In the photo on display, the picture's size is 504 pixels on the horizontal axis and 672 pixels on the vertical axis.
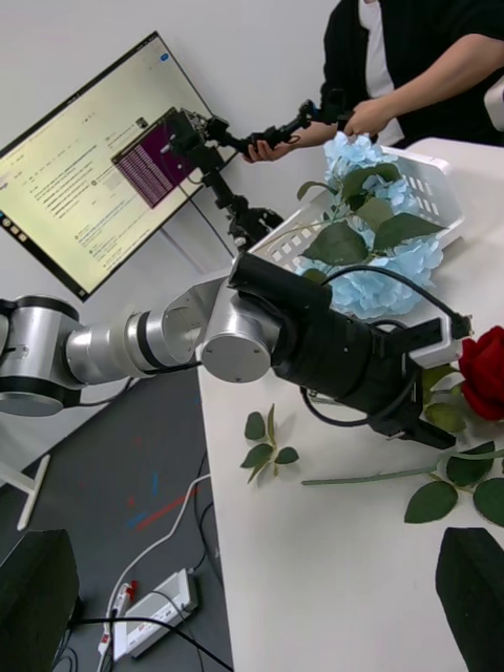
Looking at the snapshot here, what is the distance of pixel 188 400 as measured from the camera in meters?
2.378

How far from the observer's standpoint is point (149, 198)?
1.963m

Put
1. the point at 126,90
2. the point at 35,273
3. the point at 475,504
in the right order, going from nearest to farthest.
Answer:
1. the point at 475,504
2. the point at 126,90
3. the point at 35,273

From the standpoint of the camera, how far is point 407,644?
0.349 meters

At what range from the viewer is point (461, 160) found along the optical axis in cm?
81.2

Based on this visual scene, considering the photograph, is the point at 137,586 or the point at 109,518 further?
the point at 109,518

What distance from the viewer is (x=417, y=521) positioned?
0.408 m

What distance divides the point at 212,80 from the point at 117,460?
214.3 centimetres

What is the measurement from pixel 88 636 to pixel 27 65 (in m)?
2.485

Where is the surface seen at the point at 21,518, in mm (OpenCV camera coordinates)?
(-1448, 1164, 2629)

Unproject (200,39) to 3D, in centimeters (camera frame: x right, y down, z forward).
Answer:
(-22.6, -144.9, 198.3)

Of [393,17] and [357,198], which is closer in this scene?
[357,198]

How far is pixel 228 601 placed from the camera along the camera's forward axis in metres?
0.484

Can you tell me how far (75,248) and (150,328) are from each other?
1616 millimetres

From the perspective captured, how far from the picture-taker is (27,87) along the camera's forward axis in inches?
75.53

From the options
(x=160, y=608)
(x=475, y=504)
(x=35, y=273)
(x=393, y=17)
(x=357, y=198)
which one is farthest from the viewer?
(x=35, y=273)

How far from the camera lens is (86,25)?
1862mm

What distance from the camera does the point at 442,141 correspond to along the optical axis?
910 mm

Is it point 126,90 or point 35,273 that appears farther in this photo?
point 35,273

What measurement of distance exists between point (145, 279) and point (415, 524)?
2273mm

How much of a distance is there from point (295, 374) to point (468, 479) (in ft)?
0.653

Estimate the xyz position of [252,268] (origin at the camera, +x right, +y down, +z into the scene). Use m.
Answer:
(0.005, -0.062, 0.373)

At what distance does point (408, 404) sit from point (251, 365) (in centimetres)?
16.2
